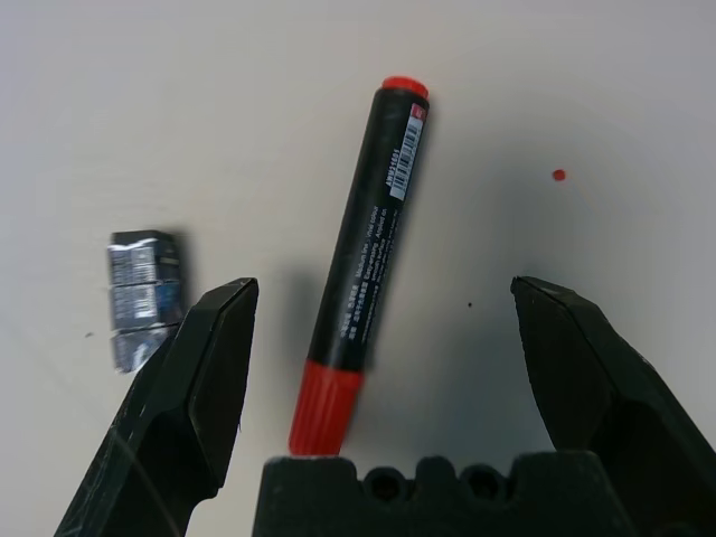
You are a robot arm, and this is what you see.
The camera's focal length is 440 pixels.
distance from the marker at 364,246 to the point at 21,375 (cm): 12
lens-to-marker at 364,246 distance (cm): 14
the point at 100,414 farther than the point at 536,312 by (cm): 4
camera depth of the point at 657,284 (cm): 15
depth of the point at 150,99 (cm): 15
depth to the point at 695,335 (cm): 15
the point at 21,375 depth value (cm): 15
camera range to the point at 227,121 (cm): 15
